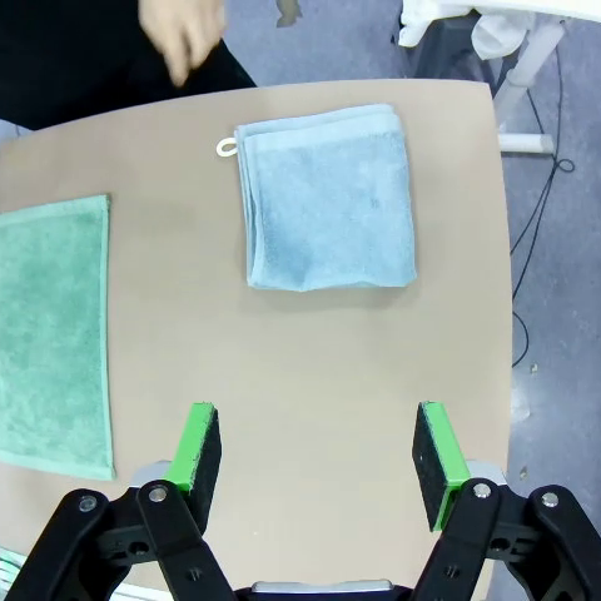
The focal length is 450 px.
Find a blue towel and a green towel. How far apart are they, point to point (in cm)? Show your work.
Blue towel: at (326, 182), depth: about 43.5 cm
Green towel: at (19, 284), depth: about 50.3 cm
Gap in the image plane: about 39.7 cm
Depth gap = 50.3 - 43.5 = 6.8 cm
Distance = sqrt(gap in the image plane^2 + depth gap^2) = sqrt(39.7^2 + 6.8^2) = 40.3 cm
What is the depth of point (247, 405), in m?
0.465
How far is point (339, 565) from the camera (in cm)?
45.3
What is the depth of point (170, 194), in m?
0.477
